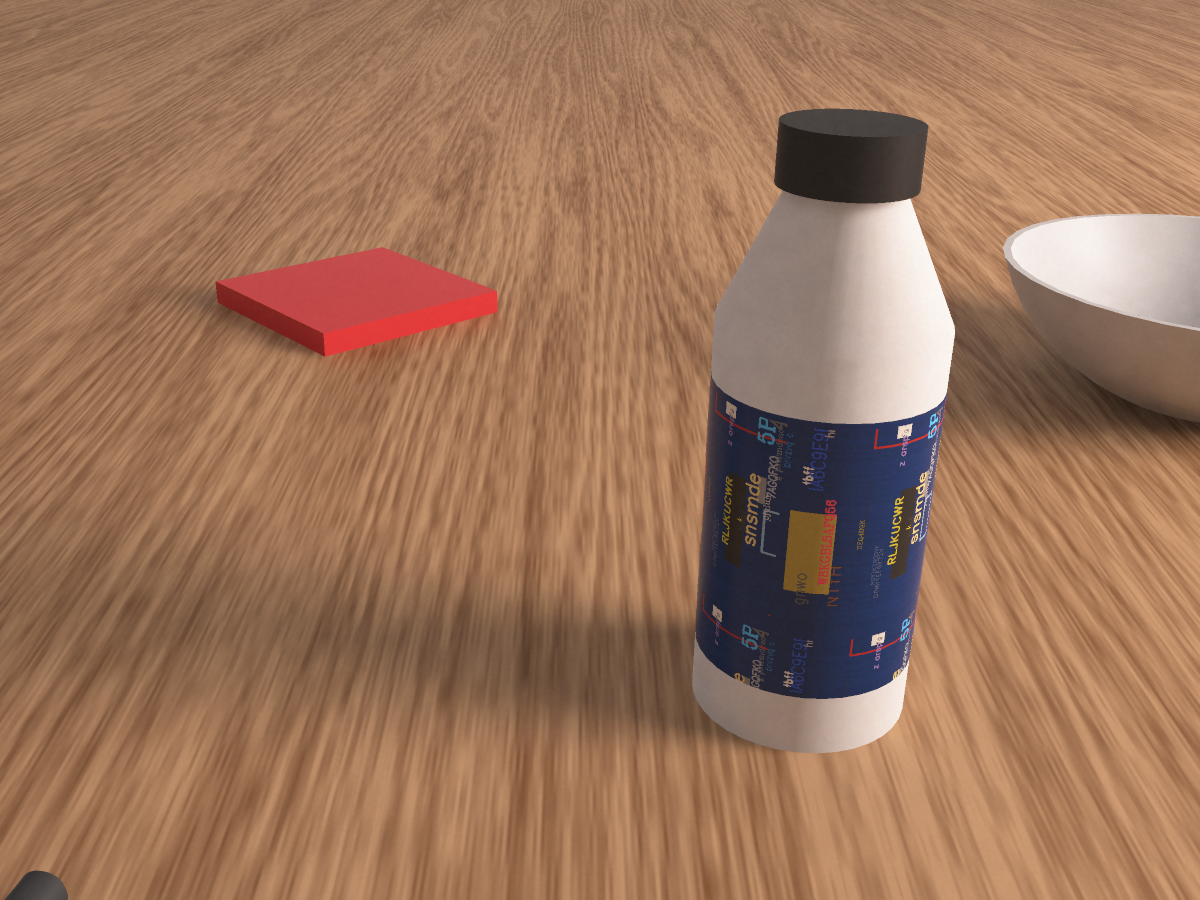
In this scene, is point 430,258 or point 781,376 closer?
point 781,376

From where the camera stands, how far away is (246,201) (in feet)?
2.461

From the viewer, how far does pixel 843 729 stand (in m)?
0.302

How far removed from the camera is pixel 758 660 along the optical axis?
0.977 ft

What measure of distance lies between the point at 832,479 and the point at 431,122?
75.8 centimetres

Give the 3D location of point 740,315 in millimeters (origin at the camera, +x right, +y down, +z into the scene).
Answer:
(29, -28, 276)

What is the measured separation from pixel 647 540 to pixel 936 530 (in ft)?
0.292

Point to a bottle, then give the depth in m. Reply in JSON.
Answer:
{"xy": [822, 443], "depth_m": 0.272}

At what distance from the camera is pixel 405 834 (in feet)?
0.906

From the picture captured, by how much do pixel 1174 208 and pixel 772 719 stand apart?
1.976ft

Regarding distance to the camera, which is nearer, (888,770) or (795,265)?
(795,265)

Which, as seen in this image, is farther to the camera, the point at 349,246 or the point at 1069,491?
the point at 349,246

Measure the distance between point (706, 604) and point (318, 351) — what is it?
0.273m

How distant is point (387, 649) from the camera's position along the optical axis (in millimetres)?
339

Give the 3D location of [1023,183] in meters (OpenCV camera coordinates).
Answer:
(0.266, -0.167, 0.834)

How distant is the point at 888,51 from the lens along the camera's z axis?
53.89 inches

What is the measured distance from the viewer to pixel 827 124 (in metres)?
0.267

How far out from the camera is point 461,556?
38.4 cm
